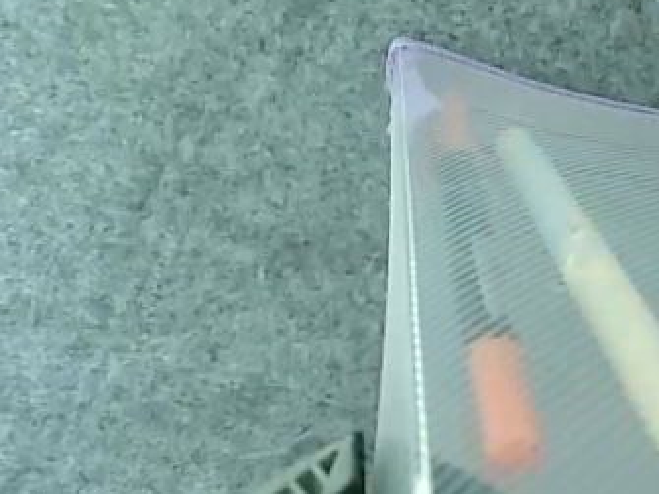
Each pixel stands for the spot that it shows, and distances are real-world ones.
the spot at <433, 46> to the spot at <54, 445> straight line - 5.8 inches
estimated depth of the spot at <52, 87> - 9.2 inches
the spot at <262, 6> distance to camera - 9.0 inches
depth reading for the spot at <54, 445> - 9.8 inches
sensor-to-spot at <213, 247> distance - 9.4 inches
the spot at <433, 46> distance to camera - 9.0 inches
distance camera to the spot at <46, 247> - 9.5 inches
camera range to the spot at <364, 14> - 9.0 inches
